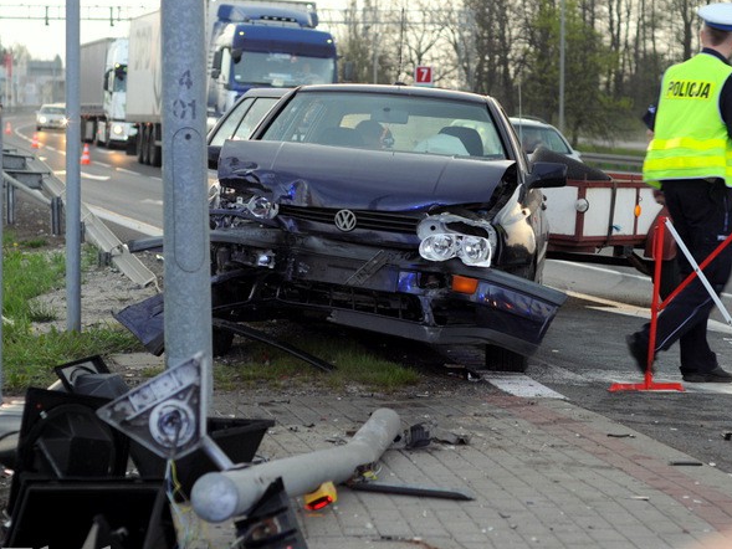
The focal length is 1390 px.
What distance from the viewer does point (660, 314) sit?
817 cm

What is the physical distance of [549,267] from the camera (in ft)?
52.2

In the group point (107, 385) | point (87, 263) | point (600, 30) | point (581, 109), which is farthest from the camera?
point (600, 30)

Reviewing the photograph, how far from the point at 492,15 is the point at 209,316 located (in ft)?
165

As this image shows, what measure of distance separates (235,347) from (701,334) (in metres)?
2.80

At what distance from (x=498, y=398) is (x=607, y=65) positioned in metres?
47.8

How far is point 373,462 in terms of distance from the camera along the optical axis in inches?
206

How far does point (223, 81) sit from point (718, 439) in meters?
24.1

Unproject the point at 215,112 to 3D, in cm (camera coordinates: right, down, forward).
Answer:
(-321, -347, 2980)

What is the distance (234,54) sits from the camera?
29146mm

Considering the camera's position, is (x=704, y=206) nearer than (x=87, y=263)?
Yes

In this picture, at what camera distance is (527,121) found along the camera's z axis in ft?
71.0

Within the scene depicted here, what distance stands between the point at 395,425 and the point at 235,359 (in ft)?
8.15

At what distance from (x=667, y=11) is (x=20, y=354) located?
53033 mm

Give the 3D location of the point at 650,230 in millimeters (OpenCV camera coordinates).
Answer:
(2396, -371, 11722)

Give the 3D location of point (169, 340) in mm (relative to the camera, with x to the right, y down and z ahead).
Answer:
(-795, 269, 5635)

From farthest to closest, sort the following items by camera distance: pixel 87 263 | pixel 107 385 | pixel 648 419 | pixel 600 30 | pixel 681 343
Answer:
pixel 600 30 > pixel 87 263 > pixel 681 343 > pixel 648 419 > pixel 107 385

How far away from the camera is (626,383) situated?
8.12m

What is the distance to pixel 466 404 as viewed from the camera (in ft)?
22.8

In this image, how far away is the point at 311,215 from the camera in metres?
7.52

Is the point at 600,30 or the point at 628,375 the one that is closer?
the point at 628,375

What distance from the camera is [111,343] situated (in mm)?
8318

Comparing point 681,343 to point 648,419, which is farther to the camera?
point 681,343
